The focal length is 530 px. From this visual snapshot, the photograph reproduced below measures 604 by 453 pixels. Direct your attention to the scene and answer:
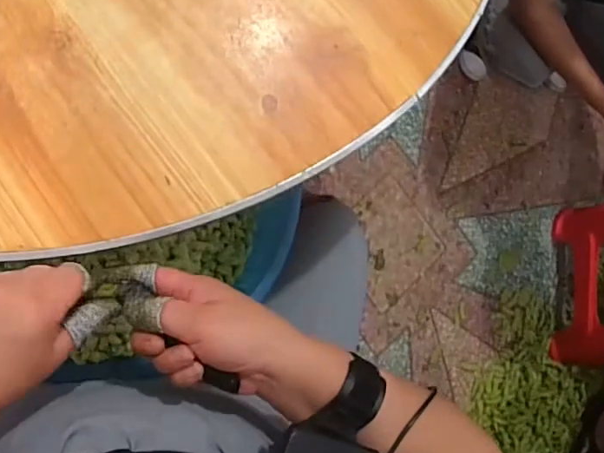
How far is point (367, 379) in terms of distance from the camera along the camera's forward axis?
358 millimetres

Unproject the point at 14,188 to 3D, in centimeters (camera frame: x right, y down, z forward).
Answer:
(-19.5, -2.4, 32.5)

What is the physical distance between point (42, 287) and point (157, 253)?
210mm

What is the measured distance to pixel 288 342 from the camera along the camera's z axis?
1.127ft

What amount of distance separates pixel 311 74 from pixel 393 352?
92.2 cm

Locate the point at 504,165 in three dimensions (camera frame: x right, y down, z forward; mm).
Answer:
(547, -137, 1327)

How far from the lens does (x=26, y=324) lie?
0.917 feet

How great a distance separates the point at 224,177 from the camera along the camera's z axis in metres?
0.367

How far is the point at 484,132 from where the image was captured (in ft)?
4.324

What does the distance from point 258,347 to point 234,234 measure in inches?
9.74

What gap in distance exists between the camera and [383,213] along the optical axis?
121.6 cm

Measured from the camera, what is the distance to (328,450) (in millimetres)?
337

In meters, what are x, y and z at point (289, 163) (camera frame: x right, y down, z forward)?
(-0.009, -0.044, 0.381)

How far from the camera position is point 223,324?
33.3 cm

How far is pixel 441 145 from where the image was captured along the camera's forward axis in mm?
1271

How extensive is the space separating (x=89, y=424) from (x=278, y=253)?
0.818 ft
